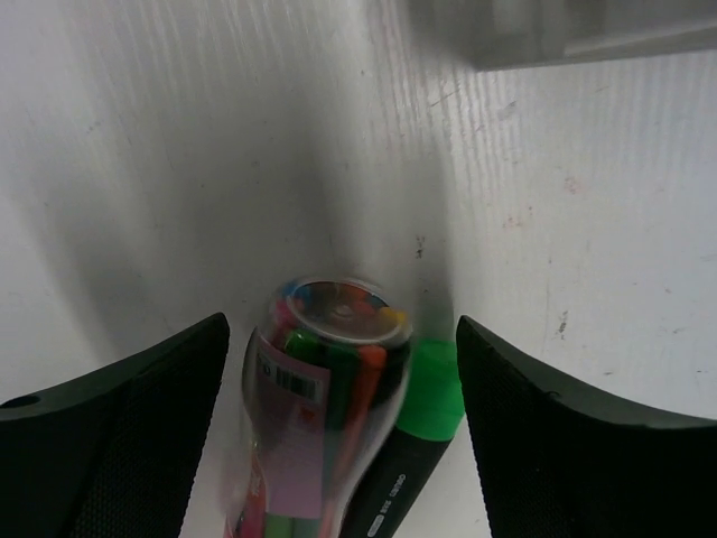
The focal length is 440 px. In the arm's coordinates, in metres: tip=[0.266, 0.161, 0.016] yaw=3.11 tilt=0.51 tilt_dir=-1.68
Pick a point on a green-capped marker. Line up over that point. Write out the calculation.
Green-capped marker: at (431, 392)
Where the gripper would land: (340, 324)
Gap right in the picture: about 0.032 m
Gap up in the picture: about -0.022 m
Picture right, in the arm's axes = (cos(yaw), sin(yaw)) = (cos(3.11), sin(3.11)) = (-1.000, 0.032)
Picture up, in the arm's axes = (-sin(yaw), cos(yaw)) = (-0.032, -1.000)
Move = gap right * picture right + gap up * picture up = 0.032 * (-1.000, 0.032) + (-0.022) * (-0.032, -1.000) = (-0.031, 0.023) m
New position = tip + move = (0.266, 0.161) + (-0.031, 0.023) = (0.235, 0.184) m
Distance to move = sqrt((-0.031)^2 + 0.023^2) = 0.039 m
Lined up to begin with (within 0.02 m)? 0.039 >= 0.02, so no
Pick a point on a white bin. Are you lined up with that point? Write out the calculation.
White bin: at (560, 28)
Where the gripper would land: (340, 324)
Gap right in the picture: about 0.060 m
Gap up in the picture: about 0.089 m
Picture right, in the arm's axes = (cos(yaw), sin(yaw)) = (cos(3.11), sin(3.11)) = (-1.000, 0.032)
Picture up, in the arm's axes = (-sin(yaw), cos(yaw)) = (-0.032, -1.000)
Move = gap right * picture right + gap up * picture up = 0.060 * (-1.000, 0.032) + 0.089 * (-0.032, -1.000) = (-0.063, -0.087) m
New position = tip + move = (0.266, 0.161) + (-0.063, -0.087) = (0.203, 0.074) m
Distance to move = sqrt((-0.063)^2 + (-0.087)^2) = 0.107 m
Lined up (within 0.02 m)? 0.107 >= 0.02, so no
